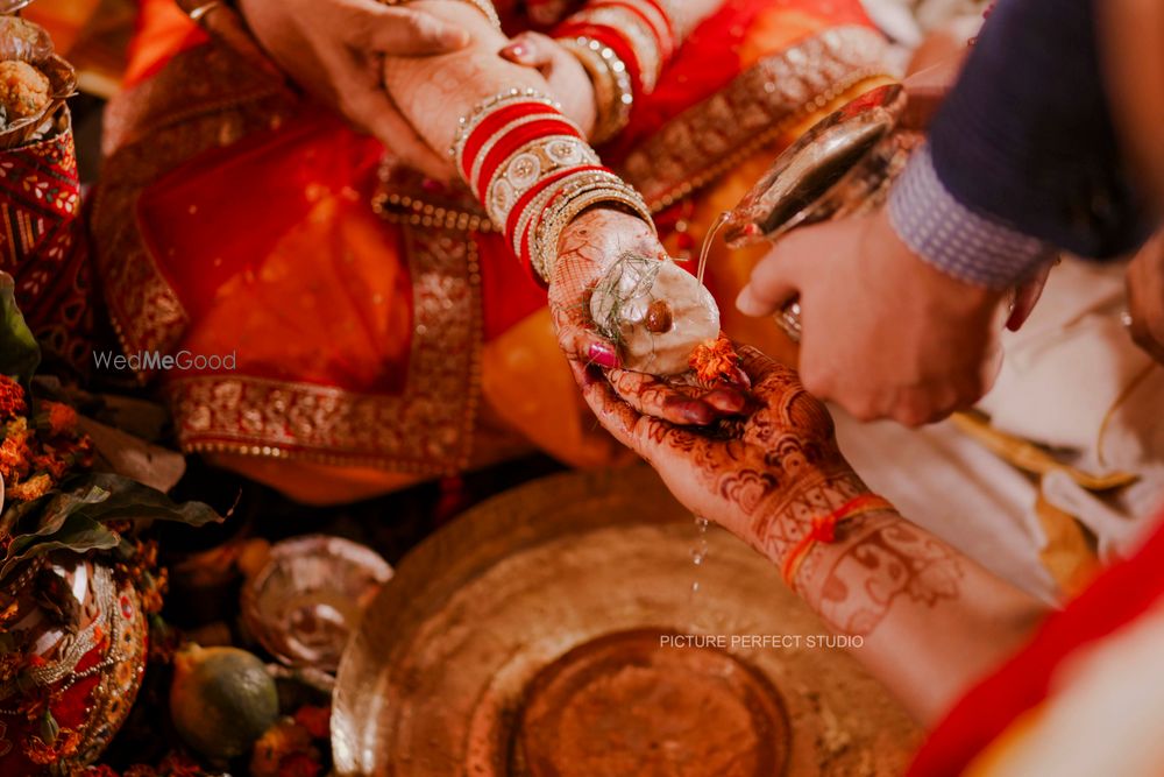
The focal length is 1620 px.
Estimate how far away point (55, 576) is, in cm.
83.6
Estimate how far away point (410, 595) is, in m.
0.969
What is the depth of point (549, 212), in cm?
86.7
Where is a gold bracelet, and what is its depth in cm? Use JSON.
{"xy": [573, 210], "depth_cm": 86.3}
